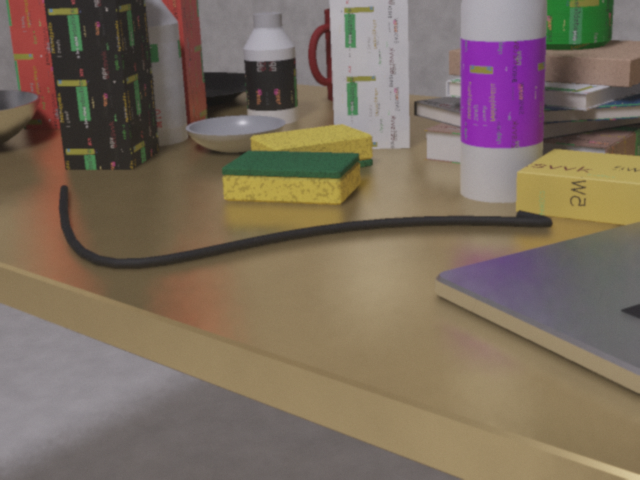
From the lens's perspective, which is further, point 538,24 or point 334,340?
point 538,24

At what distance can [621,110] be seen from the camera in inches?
30.06

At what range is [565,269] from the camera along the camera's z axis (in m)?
0.521

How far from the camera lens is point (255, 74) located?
99.4cm

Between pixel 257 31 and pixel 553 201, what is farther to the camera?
pixel 257 31

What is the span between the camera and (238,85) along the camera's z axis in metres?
1.214

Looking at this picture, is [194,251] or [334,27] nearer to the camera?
[194,251]

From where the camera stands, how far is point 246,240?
61.3cm

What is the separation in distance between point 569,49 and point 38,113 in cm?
55.8

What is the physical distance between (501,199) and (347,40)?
0.782 feet

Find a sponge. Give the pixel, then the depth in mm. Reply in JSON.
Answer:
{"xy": [291, 177], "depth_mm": 708}

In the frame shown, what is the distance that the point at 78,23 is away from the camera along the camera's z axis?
805 mm

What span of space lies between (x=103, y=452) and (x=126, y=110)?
1074 millimetres

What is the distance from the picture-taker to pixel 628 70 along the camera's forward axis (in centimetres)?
75.5

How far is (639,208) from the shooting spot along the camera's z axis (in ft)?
2.035

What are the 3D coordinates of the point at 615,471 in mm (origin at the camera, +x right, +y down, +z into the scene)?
(109, 85, 353)

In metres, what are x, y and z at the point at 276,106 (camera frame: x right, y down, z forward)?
(-0.045, -0.139, 1.000)

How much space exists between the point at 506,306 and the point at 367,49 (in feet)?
1.400
